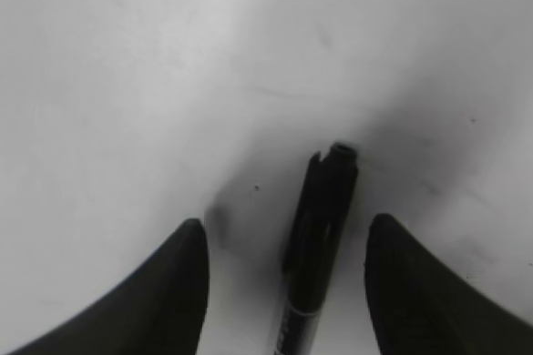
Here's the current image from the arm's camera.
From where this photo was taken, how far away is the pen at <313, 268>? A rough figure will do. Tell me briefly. 0.12 m.
